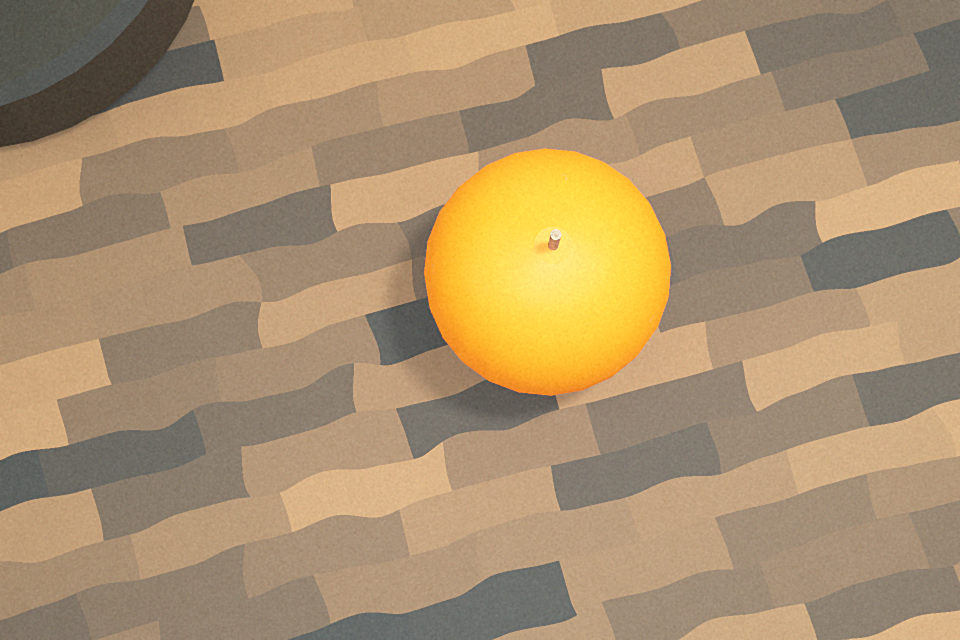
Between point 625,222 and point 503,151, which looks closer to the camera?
point 625,222

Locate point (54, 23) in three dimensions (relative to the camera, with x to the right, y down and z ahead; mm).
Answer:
(-111, -77, 320)

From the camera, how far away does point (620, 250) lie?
0.29m

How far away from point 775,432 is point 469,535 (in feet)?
0.29

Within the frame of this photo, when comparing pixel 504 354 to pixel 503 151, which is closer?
pixel 504 354

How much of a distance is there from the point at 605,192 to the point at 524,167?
2.1cm

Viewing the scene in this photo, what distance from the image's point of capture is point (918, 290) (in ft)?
1.12

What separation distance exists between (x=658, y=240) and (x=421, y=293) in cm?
7.4

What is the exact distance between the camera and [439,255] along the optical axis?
0.30 metres

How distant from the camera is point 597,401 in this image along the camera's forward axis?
337mm

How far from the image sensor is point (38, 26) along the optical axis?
32.0 centimetres

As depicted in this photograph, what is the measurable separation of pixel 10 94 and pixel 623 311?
0.552 feet

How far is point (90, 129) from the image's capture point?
352 mm

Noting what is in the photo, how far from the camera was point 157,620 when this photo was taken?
327mm

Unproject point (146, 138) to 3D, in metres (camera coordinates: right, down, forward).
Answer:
(-0.095, -0.052, 0.351)

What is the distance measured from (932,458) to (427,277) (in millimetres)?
147

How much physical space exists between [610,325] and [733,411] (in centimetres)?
6.5

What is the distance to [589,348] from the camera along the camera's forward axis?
292 millimetres

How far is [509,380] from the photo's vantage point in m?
0.30

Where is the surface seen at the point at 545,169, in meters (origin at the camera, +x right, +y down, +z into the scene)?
(0.016, -0.036, 0.295)
